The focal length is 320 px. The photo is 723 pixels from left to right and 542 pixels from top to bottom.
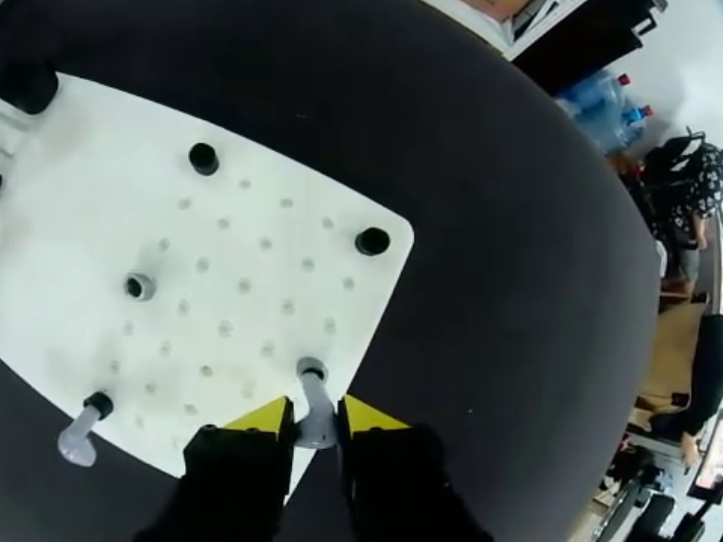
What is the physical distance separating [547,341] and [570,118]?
0.627ft

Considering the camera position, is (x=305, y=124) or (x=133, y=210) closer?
(x=133, y=210)

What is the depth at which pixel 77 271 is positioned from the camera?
0.329 ft

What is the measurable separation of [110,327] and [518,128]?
26.1cm

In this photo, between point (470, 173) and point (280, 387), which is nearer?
point (280, 387)

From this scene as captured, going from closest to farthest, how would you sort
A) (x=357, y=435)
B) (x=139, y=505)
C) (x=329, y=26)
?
(x=357, y=435)
(x=139, y=505)
(x=329, y=26)

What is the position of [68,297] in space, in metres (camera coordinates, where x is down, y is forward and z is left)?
(0.010, 0.098, 0.131)

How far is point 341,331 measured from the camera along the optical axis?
136 mm

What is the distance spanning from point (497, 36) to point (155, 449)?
1629mm

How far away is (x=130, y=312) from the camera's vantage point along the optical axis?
10.8cm

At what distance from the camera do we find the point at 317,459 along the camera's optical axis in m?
0.134

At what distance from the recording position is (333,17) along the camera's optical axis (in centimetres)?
15.0

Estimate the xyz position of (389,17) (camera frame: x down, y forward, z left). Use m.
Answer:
(-0.169, 0.162, -0.024)

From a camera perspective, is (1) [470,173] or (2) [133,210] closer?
(2) [133,210]

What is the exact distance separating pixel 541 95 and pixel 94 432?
14.57 inches

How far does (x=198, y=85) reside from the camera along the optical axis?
12.5 centimetres

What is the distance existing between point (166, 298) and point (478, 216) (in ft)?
0.524

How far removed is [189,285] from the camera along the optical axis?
11.7 cm

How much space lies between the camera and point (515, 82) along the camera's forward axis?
19.0 cm

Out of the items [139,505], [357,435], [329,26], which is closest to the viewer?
[357,435]

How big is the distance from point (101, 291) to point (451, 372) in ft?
0.571

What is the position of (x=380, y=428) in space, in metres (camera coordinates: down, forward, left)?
(0.045, 0.083, -0.006)

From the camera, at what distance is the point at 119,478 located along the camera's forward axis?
101 mm
